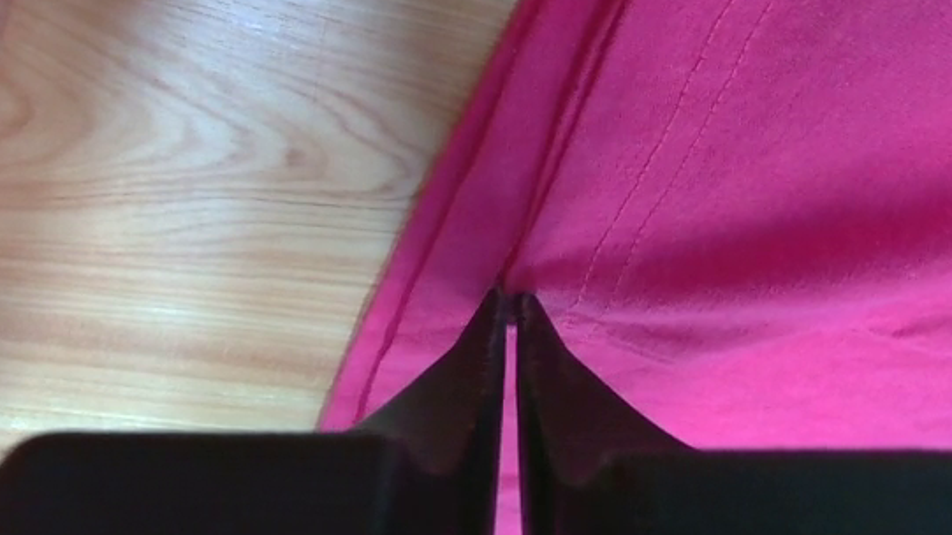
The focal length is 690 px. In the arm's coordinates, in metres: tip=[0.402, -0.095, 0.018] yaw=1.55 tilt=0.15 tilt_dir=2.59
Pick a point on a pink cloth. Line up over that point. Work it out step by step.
Pink cloth: at (759, 139)
Spot straight below the gripper: (508, 292)
Offset right in the image ≈ 0.046 m
Offset up in the image ≈ 0.042 m
Image right, in the arm's axes = (cos(yaw), sin(yaw)) = (cos(1.55), sin(1.55)) = (0.021, 1.000)
Image up, in the arm's axes = (-sin(yaw), cos(yaw)) = (-1.000, 0.021)
Move = offset right × image right + offset up × image up = 0.046 × (0.021, 1.000) + 0.042 × (-1.000, 0.021) = (-0.041, 0.047) m
Goal = tip + move = (0.402, -0.095) + (-0.041, 0.047) = (0.361, -0.048) m
Distance to move = √((-0.041)² + 0.047²) = 0.062 m
Lined up already (within 0.02 m)? 0.062 ≥ 0.02, so no
